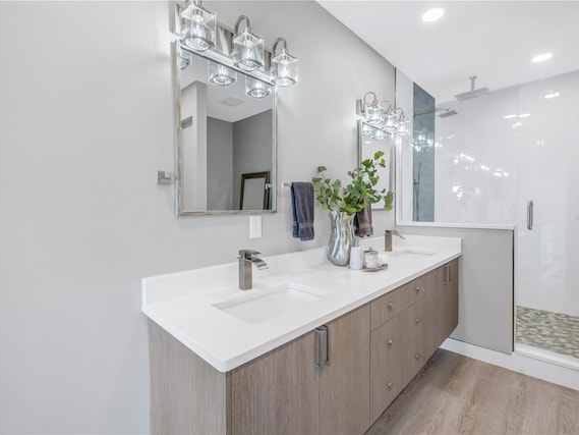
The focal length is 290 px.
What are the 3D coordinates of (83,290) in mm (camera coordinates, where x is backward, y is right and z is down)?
(-994, -703, 250)

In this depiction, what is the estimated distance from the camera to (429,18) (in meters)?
1.93

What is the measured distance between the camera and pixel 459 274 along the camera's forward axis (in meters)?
2.41

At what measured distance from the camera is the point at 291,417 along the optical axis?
93 cm

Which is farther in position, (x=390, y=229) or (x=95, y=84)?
(x=390, y=229)

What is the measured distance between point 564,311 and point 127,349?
3580mm

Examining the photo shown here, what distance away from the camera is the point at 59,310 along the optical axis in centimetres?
95

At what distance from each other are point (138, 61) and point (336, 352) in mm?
1317

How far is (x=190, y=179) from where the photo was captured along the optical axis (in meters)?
1.25

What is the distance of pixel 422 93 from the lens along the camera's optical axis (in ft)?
9.47

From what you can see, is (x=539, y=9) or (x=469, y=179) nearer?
(x=539, y=9)

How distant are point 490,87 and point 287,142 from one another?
2421mm

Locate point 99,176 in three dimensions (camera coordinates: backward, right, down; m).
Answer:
(-1.02, -0.67, -0.14)

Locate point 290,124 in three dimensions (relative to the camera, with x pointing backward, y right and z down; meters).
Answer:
(-1.70, 0.00, -0.54)

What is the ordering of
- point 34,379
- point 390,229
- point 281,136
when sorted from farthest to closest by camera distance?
point 390,229, point 281,136, point 34,379

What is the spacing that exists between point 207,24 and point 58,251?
1.01m

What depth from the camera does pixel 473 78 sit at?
2.71m

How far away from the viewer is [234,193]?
1.44 m

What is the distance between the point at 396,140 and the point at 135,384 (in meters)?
2.62

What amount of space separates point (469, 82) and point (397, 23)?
1229 millimetres

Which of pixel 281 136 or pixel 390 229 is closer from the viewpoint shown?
pixel 281 136

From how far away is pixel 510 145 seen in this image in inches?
115

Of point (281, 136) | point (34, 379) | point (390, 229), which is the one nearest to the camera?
point (34, 379)
